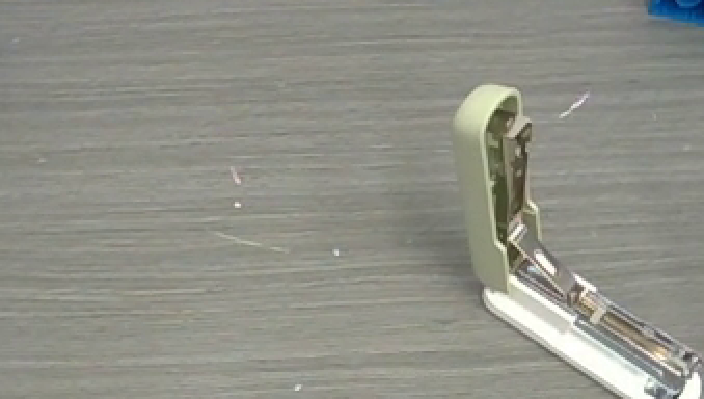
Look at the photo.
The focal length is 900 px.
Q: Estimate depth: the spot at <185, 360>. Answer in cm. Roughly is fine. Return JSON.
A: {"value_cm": 40}
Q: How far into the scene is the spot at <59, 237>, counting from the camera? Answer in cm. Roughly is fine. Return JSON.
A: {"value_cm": 43}
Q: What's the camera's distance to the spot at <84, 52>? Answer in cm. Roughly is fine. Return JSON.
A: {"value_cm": 49}
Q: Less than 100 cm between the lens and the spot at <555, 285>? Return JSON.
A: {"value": true}
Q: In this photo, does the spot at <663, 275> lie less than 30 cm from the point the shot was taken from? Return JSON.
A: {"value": false}
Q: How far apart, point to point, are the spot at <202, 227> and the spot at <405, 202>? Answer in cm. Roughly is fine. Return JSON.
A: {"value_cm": 10}
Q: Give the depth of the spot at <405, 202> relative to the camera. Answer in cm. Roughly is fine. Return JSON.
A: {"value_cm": 46}
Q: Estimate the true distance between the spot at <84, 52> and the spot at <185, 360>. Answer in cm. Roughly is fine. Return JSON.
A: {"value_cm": 19}
